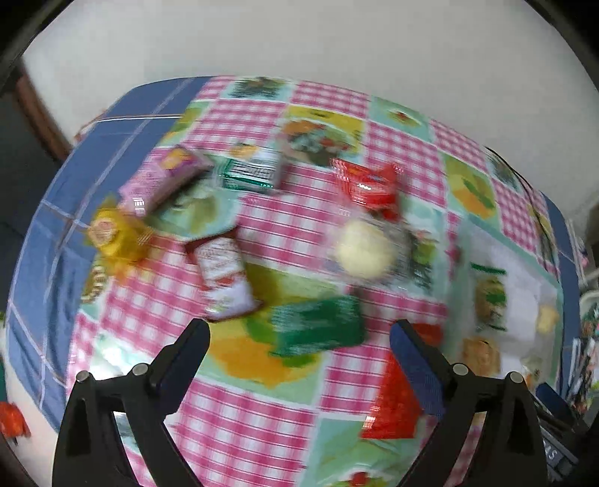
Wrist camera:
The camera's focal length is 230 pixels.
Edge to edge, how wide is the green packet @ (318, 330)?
I'd say 4.2cm.
